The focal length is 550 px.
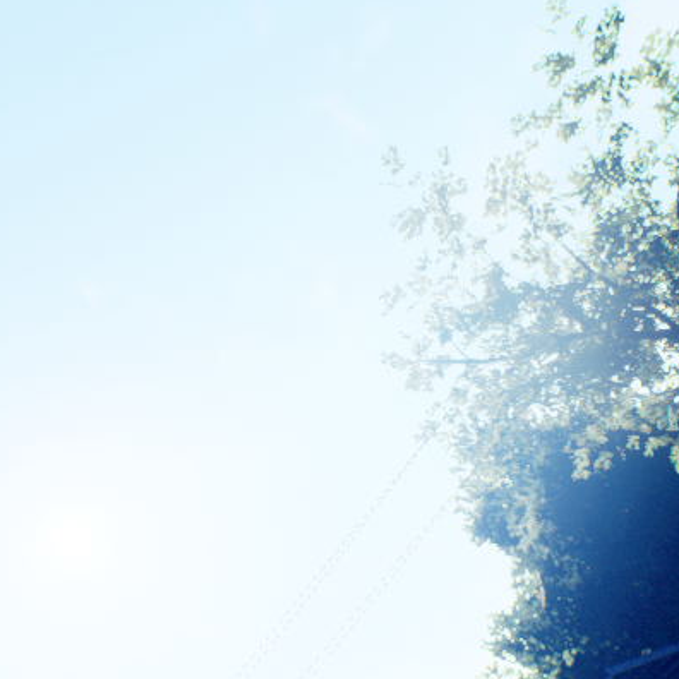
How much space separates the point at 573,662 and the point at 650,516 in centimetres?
1242

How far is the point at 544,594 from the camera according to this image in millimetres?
36666

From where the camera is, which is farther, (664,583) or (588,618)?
(588,618)

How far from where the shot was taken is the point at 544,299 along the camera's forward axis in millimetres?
19217

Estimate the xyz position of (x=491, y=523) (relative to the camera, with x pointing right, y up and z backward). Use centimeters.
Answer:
(1260, -1548, -4482)

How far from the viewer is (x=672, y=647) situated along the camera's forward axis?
15.3 metres

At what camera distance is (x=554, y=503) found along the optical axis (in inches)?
1431

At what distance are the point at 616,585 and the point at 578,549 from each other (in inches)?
159

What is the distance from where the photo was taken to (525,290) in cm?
1923

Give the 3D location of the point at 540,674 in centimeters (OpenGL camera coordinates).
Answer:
(1612, -2688, -4217)

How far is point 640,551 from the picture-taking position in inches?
1440

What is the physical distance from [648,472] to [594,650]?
15.1 metres

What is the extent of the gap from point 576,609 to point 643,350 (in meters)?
22.5

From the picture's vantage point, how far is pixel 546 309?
1980 centimetres

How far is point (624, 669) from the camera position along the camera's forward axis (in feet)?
51.4

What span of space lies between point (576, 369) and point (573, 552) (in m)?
24.7

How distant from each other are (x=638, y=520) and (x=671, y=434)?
30.9 ft

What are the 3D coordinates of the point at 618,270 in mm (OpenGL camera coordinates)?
(9683, 2267, -19952)
